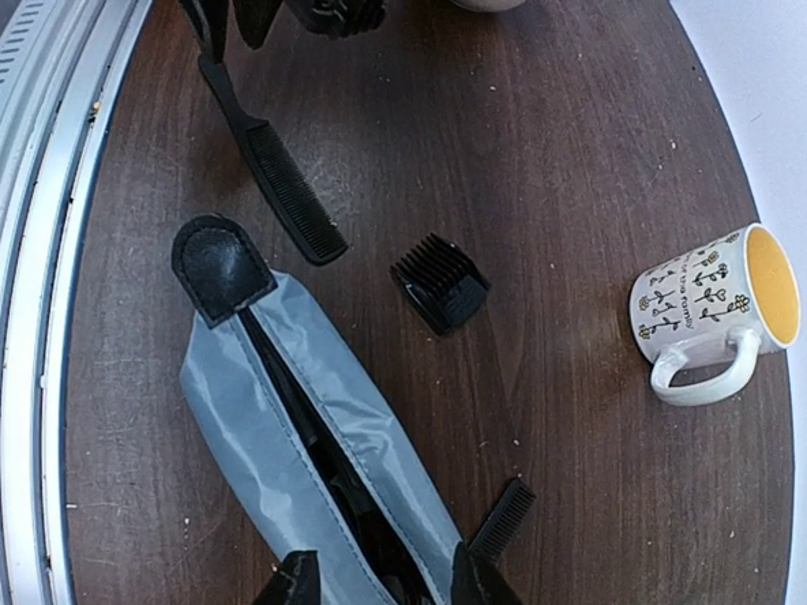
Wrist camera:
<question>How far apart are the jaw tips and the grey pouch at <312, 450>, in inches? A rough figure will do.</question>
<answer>Around 3 inches.</answer>
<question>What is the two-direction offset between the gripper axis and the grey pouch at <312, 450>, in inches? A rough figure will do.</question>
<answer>Left by 1 inch / down by 1 inch.</answer>
